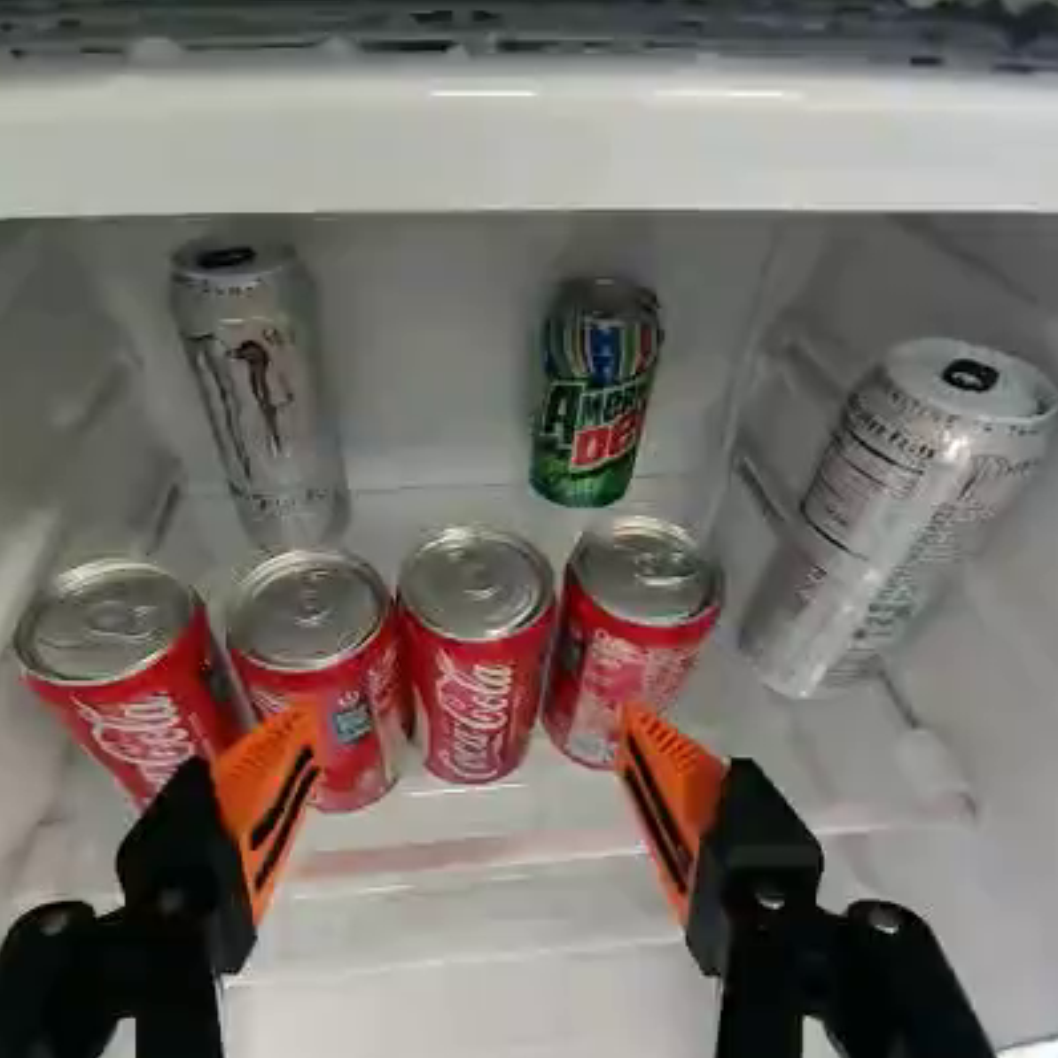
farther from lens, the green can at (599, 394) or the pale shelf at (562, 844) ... the green can
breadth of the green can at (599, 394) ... 2.4 inches
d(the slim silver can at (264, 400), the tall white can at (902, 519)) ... 10.7 inches
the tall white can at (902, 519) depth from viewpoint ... 9.0 inches
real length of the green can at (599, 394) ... 5.0 inches
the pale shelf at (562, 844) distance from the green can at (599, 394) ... 9.1 inches
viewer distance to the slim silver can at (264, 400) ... 11.8 inches
